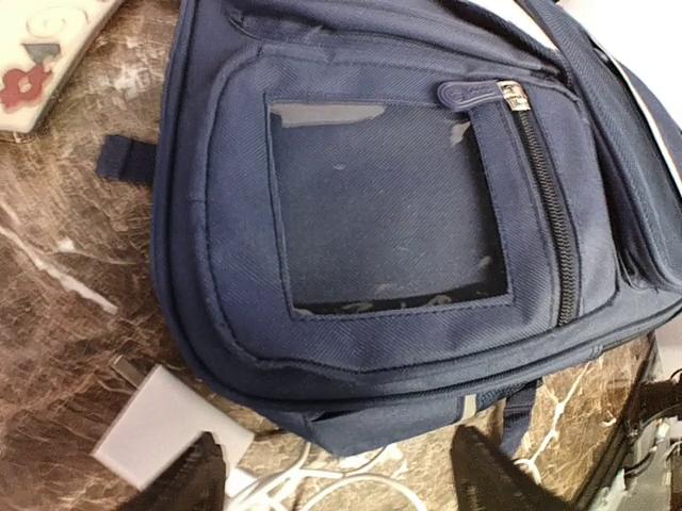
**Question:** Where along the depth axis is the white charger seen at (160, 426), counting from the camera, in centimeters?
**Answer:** Roughly 12.2 centimeters from the viewpoint.

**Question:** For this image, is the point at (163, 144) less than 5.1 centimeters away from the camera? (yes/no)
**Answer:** no

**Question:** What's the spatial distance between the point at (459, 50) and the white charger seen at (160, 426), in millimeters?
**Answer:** Somewhere around 203 millimeters.

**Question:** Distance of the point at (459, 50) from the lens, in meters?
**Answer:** I'd say 0.139 meters.

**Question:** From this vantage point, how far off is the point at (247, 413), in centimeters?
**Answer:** It's roughly 16.7 centimeters from the lens.

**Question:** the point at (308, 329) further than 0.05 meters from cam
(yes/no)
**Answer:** yes

